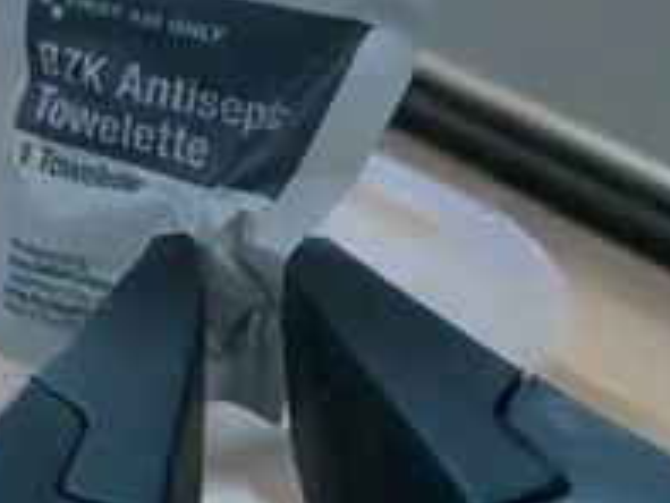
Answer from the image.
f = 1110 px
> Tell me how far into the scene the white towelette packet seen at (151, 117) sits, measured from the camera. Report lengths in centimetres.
11.1cm
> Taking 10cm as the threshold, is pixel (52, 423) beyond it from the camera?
nope
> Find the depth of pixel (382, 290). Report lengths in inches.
3.7in
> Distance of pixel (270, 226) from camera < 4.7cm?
nope
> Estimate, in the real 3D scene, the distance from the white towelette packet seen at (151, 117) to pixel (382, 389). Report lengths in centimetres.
4.5cm
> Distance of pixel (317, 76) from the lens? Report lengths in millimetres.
108mm
